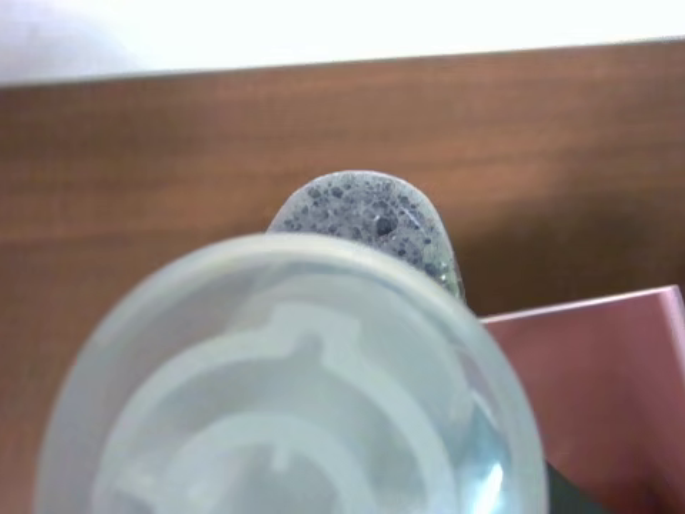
Looking at this photo, what's the depth of the point at <541, 92>, in metres? A rough figure will do. Return JSON. Answer: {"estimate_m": 0.44}
Not the pixel distance, the real one: how far is the point at <56, 374> from the point at <441, 180>, in metres? A rough figure will do. Return JSON. Answer: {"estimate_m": 0.37}
The point at <253, 132> is how far from the point at <622, 467>, in metres? A rough figure will do. Return JSON. Answer: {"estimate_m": 0.43}
What distance separates the point at <621, 329> from the camera, in metres? A rough figure will do. Return JSON. Answer: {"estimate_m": 0.39}
How far would I have to move to get from the point at <621, 329> to the point at <541, 92> in a straight line, in metres? A rough figure will do. Return JSON. Answer: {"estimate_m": 0.23}
Distance from camera to the point at <441, 180>: does it exceed 0.19 meters? Return JSON. Answer: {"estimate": true}
What is the distance between the camera and the point at <56, 374>, in metres? A rough figure will do. Return JSON. Answer: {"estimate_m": 0.39}
Distance from camera: which is greater, the point at <254, 70> or the point at <622, 467>? Return JSON. Answer: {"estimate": "point at <254, 70>"}
